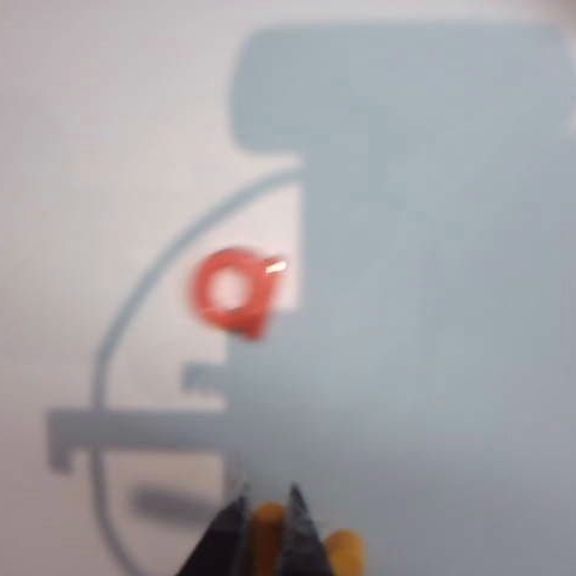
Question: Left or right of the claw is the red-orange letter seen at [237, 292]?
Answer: Left.

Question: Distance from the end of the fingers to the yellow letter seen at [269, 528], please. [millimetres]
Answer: 7 millimetres.

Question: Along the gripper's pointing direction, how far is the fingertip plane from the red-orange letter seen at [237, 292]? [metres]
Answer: 0.058 metres.

